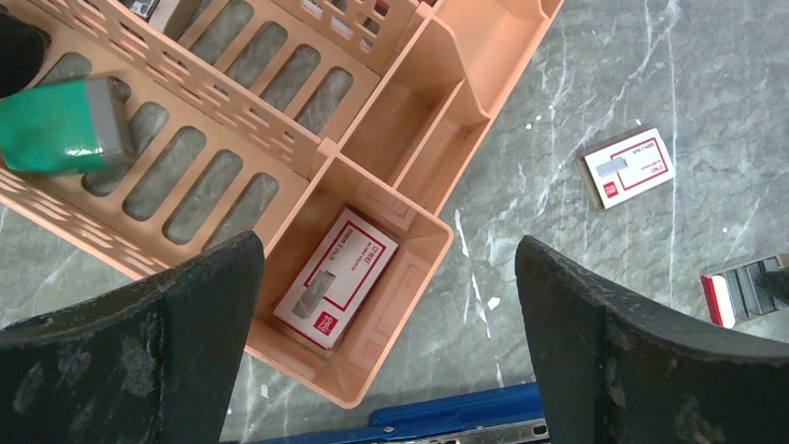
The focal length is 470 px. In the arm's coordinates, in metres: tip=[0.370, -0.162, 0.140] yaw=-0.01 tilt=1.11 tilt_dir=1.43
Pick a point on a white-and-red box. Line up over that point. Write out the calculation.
White-and-red box: at (323, 298)
Going straight down, the gripper lands at: (341, 259)
Gap right in the image ≈ -0.009 m
Gap up in the image ≈ -0.020 m
Image right, in the arm's axes = (cos(yaw), sin(yaw)) = (cos(-0.01), sin(-0.01)) = (1.000, -0.010)
Image up, in the arm's axes = (-sin(yaw), cos(yaw)) = (0.010, 1.000)
Move = gap right * image right + gap up * image up = -0.009 * (1.000, -0.010) + (-0.020) * (0.010, 1.000) = (-0.009, -0.020) m
New position = tip + move = (0.370, -0.162) + (-0.009, -0.020) = (0.361, -0.182) m
Distance to move = sqrt((-0.009)^2 + (-0.020)^2) = 0.022 m
Lined up to begin with (within 0.02 m)? 0.022 >= 0.02, so no
